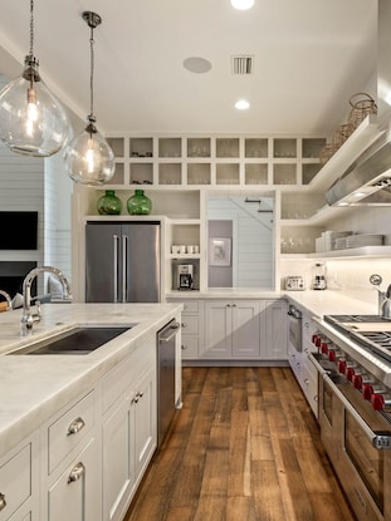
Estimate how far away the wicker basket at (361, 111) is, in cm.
319.9
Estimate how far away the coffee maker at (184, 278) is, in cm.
511.3
